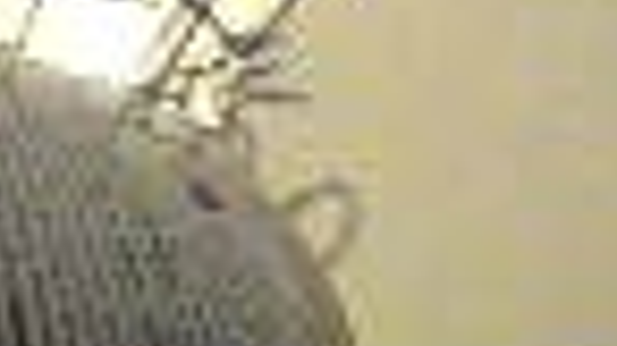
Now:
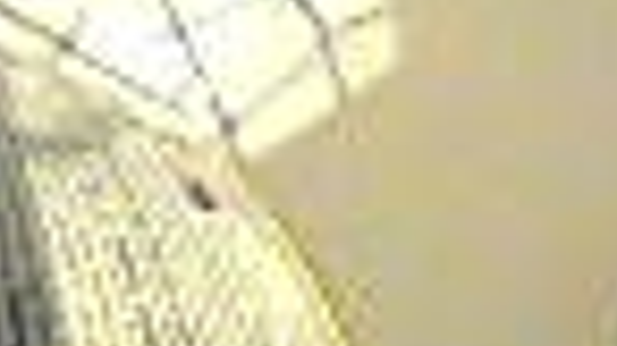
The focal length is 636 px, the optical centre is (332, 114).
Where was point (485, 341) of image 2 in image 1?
[614, 221]
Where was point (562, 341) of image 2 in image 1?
out of view
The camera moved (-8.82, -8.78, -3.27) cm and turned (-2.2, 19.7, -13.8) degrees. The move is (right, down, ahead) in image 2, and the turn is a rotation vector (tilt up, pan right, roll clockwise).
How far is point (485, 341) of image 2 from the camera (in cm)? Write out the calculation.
In image 1: (614, 221)
Lens distortion: too large to triangulate
Depth by eye: about 42.8 cm
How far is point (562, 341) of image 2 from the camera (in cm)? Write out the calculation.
In image 1: out of view, so can't triangulate
Depth by eye: about 47.1 cm
